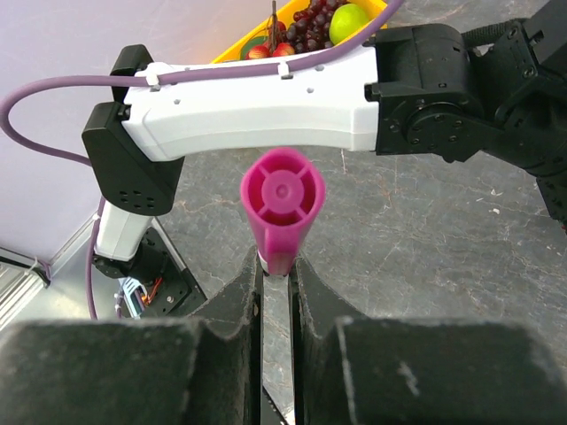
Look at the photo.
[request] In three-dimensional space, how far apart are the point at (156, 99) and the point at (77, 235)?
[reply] 72.1 cm
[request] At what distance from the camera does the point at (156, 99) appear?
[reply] 24.2 cm
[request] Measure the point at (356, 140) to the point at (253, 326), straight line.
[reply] 18.6 cm
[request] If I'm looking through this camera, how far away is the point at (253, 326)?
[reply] 7.8 cm
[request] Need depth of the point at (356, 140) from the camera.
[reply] 23.8 cm
